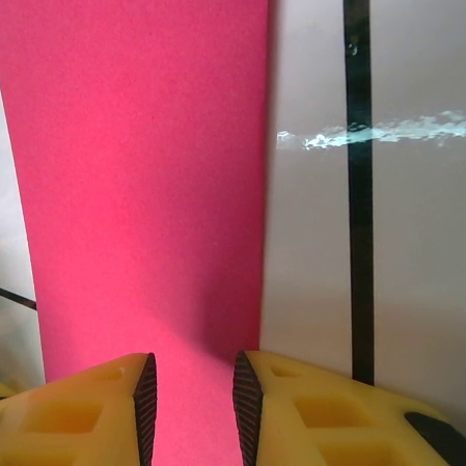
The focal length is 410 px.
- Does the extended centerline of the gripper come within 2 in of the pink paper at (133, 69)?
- No
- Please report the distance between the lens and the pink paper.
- ~3.7 in
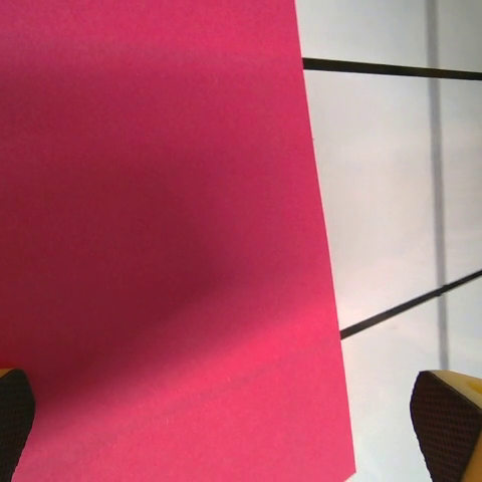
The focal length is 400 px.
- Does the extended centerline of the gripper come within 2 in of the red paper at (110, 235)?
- Yes
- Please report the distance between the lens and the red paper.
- ~4.1 in
